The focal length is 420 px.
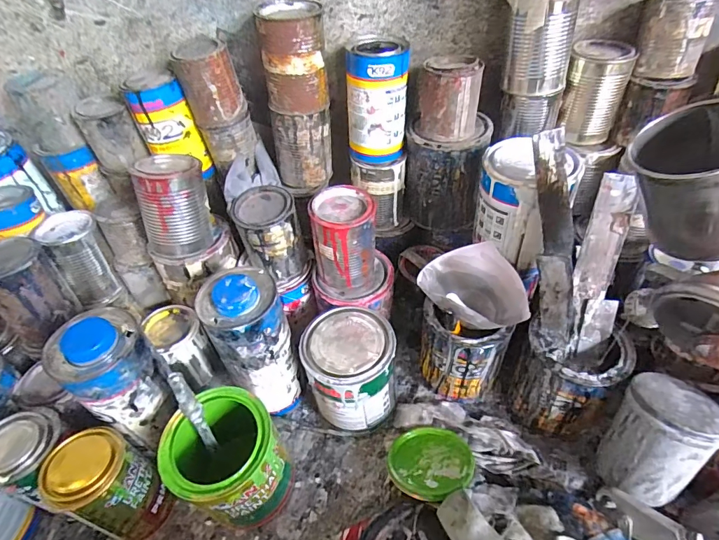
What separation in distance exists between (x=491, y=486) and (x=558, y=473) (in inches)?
3.52

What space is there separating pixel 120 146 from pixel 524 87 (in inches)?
19.92

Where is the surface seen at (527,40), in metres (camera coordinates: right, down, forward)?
(0.188, -0.257, 0.467)

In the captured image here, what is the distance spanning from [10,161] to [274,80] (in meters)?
0.385

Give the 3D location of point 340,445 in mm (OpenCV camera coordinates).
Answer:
(-23, 216, 515)

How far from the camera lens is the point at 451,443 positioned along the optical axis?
0.490 metres

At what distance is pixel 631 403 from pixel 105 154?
2.169 ft

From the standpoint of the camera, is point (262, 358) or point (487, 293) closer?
point (262, 358)

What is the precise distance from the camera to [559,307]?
1.429ft

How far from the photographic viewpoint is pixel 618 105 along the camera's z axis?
507 millimetres

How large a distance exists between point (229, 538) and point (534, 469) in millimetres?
342

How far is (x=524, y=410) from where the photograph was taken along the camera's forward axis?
0.507m

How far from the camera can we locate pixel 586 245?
1.430 feet

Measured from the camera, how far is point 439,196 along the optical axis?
0.546m

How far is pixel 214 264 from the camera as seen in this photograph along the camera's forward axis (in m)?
0.525

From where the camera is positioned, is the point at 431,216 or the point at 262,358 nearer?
the point at 262,358

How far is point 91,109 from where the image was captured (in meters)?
0.541

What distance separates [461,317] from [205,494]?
0.300m

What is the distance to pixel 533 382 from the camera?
46.7 cm

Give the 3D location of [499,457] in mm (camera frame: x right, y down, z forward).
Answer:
(159, 214, 476)
